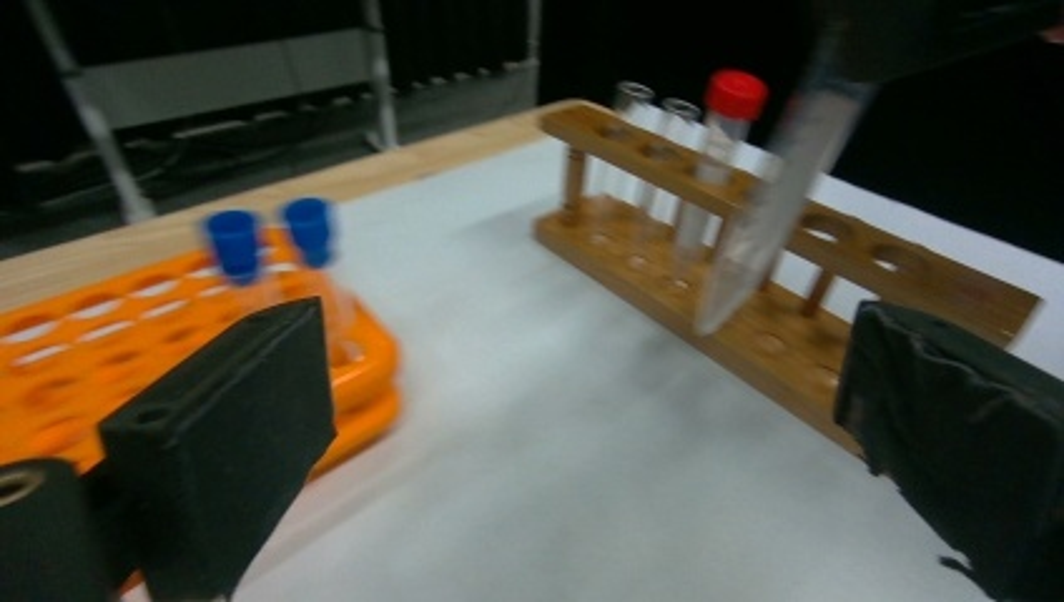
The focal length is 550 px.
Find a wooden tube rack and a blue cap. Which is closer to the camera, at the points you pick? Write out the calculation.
Wooden tube rack: pixel (781, 339), depth: about 27.8 cm
Blue cap: pixel (307, 214), depth: about 17.1 cm
Comparison: 17.1 < 27.8
Closer: blue cap
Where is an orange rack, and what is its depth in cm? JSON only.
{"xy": [94, 342], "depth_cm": 21.4}
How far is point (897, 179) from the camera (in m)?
0.87
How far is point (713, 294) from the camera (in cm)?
19.0
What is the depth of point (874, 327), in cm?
7.8
